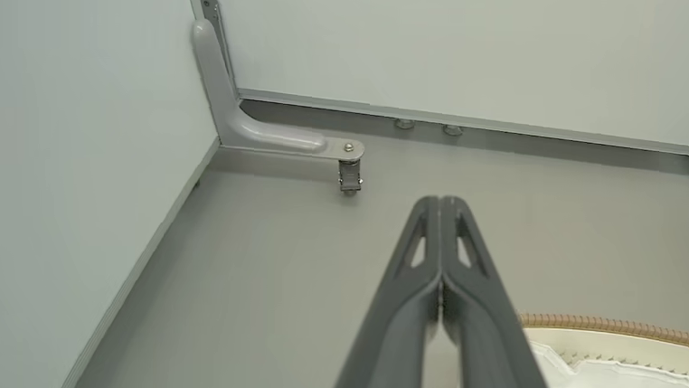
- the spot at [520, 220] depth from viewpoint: 0.664 m.
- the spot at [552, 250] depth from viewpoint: 0.621 m.
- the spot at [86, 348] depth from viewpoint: 0.459 m.
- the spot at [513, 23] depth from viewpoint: 0.595 m.
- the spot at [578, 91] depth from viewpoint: 0.647 m.
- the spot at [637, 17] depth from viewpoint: 0.551 m.
